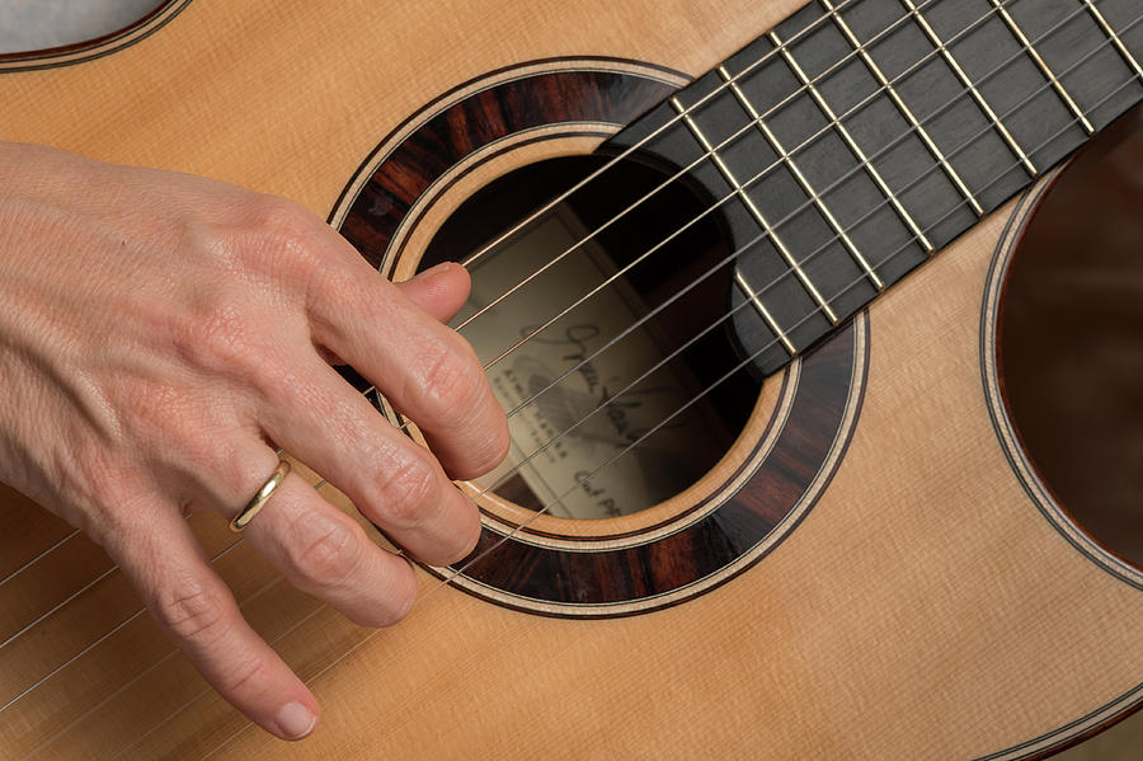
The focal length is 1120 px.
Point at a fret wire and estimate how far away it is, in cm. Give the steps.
Position in the image: (757, 217)
Edges: (676, 98), (833, 324)
Size in the image = √((833 - 676)² + (324 - 98)²) = 275 px
Physical size ≈ 6.9 cm
Distance = focal length · physical size / size in the image = 1120 · 6.9 / 275 = 28.1 cm
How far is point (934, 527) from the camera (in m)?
0.282
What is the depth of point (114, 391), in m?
0.212
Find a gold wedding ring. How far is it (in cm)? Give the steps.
Position in the image: (260, 497)
Edges: (234, 531), (288, 463)
Size in the image = √((288 - 234)² + (531 - 463)²) = 87 px
Physical size ≈ 1.7 cm
Distance = focal length · physical size / size in the image = 1120 · 1.7 / 87 = 21.9 cm
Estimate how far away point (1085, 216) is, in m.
0.355
